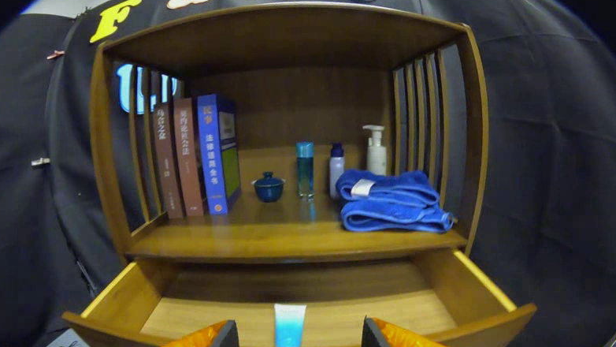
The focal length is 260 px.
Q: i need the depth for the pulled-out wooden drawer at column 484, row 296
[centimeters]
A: 23.0
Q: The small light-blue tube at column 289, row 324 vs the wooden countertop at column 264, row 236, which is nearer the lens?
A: small light-blue tube
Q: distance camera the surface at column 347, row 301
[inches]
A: 13.9
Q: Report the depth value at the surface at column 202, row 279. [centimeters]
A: 40.7
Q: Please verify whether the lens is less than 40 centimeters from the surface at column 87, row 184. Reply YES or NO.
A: NO
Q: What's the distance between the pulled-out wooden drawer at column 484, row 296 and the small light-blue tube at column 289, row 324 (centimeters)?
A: 26.4
